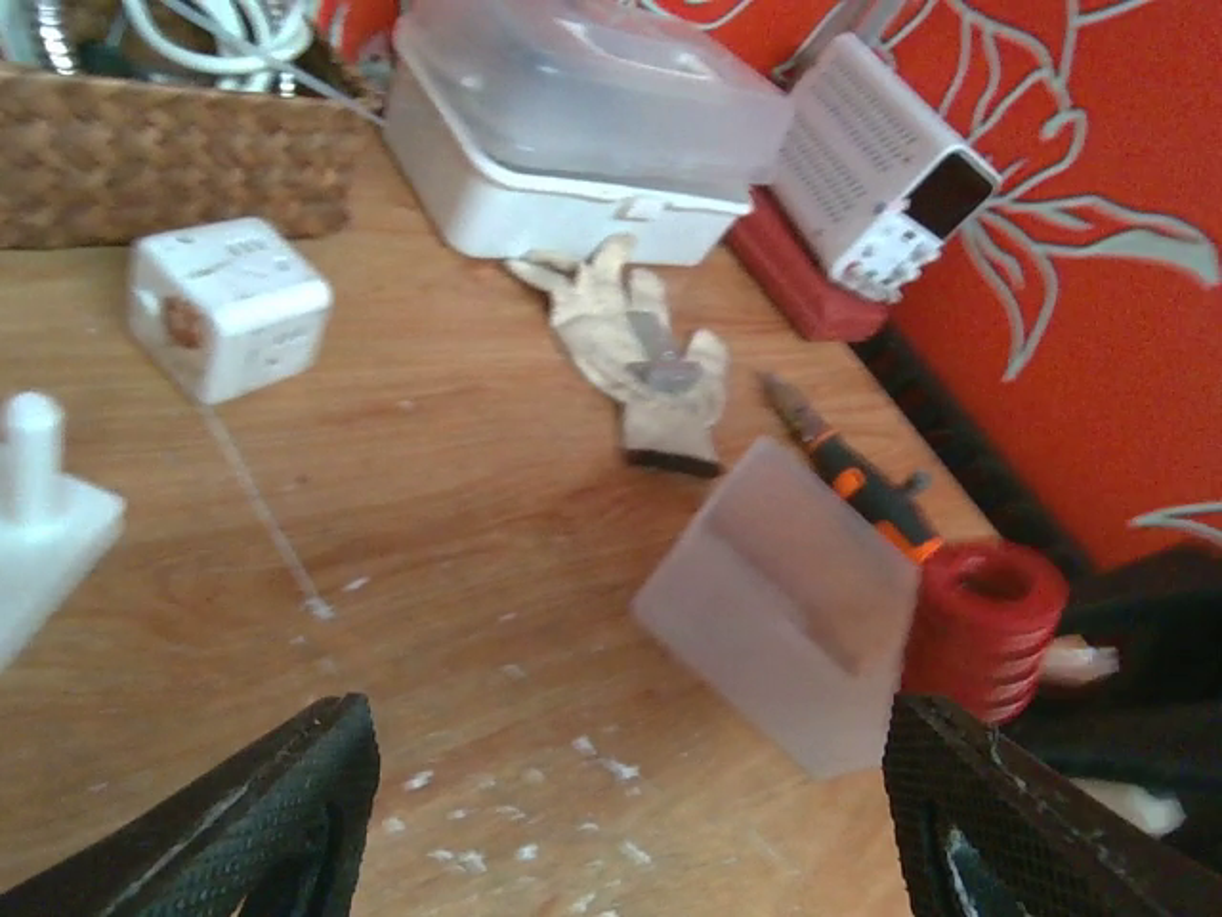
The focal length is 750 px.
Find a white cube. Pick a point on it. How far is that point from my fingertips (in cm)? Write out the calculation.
Where the fingertips would meet: pixel (629, 729), depth ≈ 9.5 cm
White cube: pixel (226, 306), depth ≈ 29.5 cm
Ahead = object depth - fingertip depth = 29.5 - 9.5 = 20.0 cm
Right of the fingertips ≈ -15.9 cm
Down from the fingertips ≈ -9.8 cm
Total distance = √(ahead² + right² + down²) = √(20.0² + (-15.9)² + (-9.8)²) = 27.4 cm
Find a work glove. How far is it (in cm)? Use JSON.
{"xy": [608, 316], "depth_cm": 52.2}
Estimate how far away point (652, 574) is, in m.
0.404
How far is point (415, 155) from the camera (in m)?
0.493
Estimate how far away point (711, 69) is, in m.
0.536
